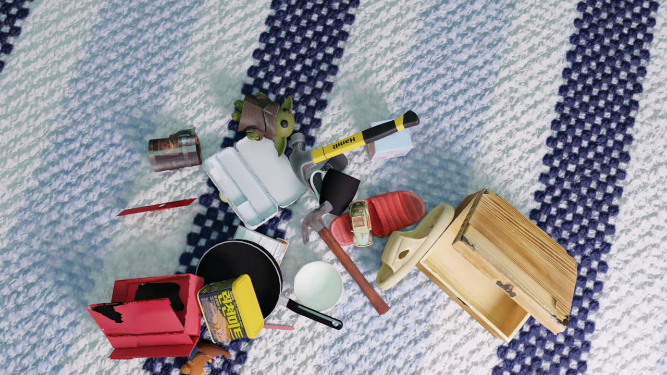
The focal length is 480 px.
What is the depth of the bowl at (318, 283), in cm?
113.0
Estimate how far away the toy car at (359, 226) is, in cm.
112.2
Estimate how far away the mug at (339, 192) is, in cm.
116.1
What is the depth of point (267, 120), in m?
1.128
